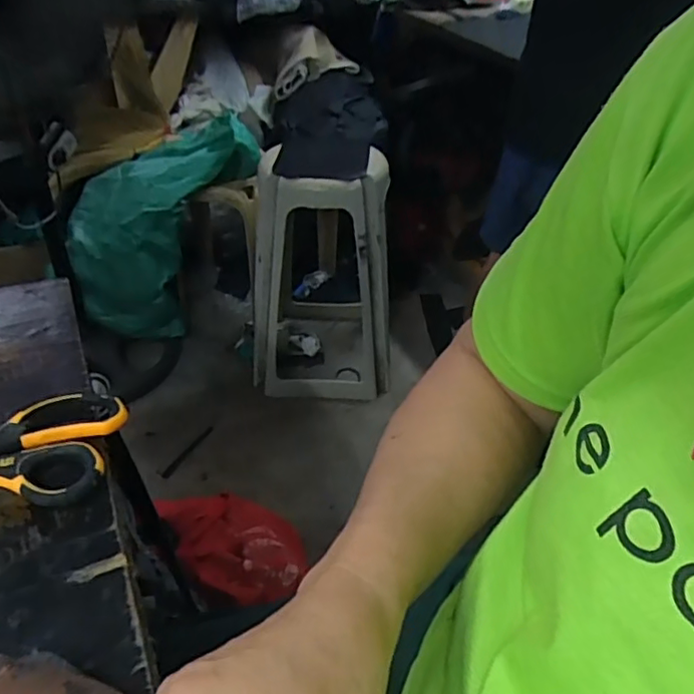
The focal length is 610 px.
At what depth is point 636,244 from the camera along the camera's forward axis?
0.22 meters

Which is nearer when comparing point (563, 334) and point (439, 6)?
point (563, 334)

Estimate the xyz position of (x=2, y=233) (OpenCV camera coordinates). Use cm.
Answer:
(-93.4, -30.9, 164.3)

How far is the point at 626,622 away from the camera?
0.20 m

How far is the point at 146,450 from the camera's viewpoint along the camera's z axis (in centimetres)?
139.1

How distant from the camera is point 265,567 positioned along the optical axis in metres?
0.91

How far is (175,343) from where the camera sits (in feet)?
5.48

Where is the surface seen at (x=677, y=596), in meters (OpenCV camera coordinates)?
(0.102, 0.077, 0.186)

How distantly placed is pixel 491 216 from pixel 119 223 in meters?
0.87

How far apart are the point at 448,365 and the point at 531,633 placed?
6.60 inches

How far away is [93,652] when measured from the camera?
11.87 inches

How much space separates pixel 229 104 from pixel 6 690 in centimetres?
203.6

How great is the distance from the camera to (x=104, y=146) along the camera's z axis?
1.72 metres

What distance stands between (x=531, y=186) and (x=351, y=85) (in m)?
0.81

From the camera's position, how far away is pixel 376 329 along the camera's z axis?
1.45m

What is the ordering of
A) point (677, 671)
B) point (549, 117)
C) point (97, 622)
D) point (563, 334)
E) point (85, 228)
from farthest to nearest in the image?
point (85, 228) > point (549, 117) > point (97, 622) > point (563, 334) > point (677, 671)

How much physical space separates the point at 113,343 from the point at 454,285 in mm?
974

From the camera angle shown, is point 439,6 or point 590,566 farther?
point 439,6

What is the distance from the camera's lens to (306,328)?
5.564 feet

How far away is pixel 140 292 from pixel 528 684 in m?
1.43

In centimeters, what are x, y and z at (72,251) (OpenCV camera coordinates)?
(-71.8, -25.1, 158.6)

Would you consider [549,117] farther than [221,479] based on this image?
No

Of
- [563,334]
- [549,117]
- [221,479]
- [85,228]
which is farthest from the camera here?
[85,228]
